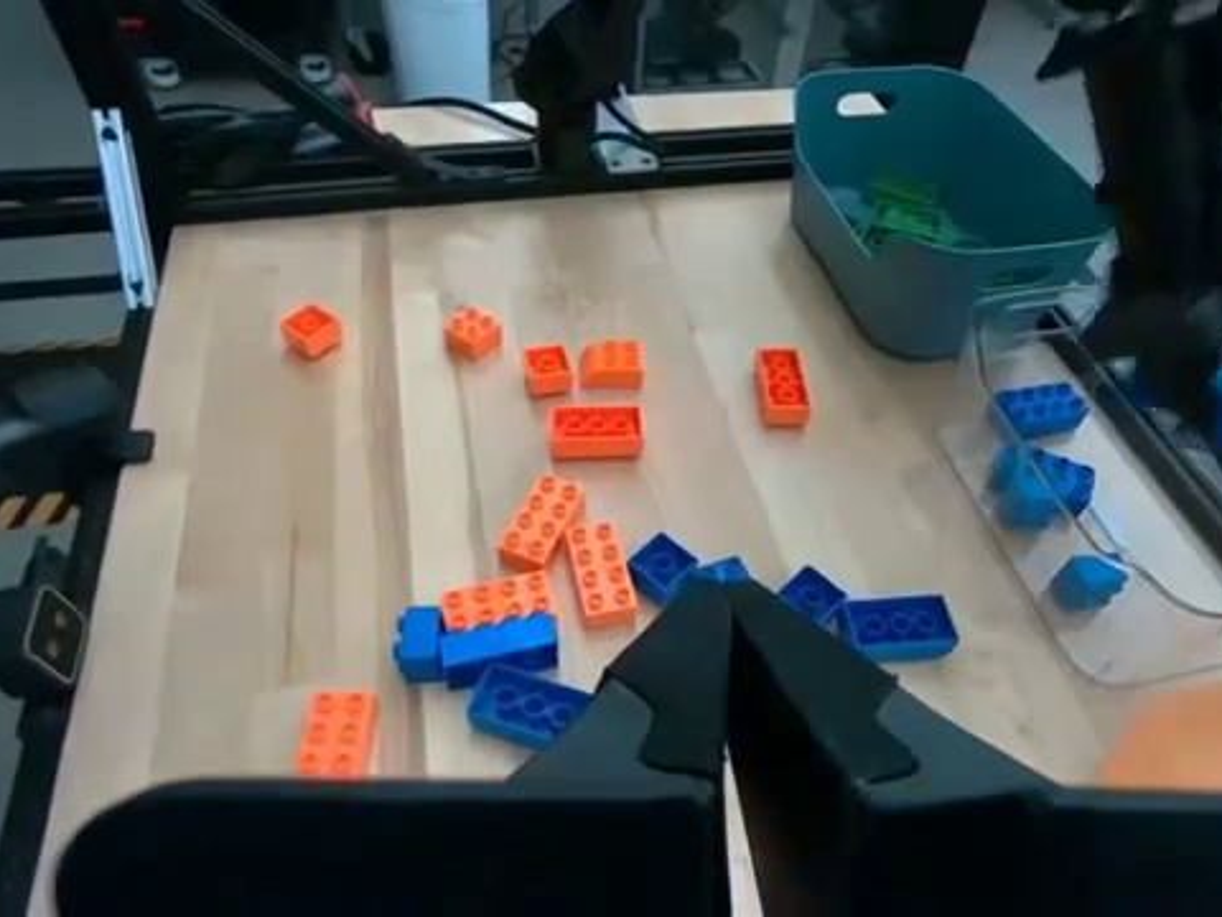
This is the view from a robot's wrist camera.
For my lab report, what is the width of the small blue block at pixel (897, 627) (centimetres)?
3.8 cm.

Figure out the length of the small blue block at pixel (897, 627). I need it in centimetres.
6.7 cm.

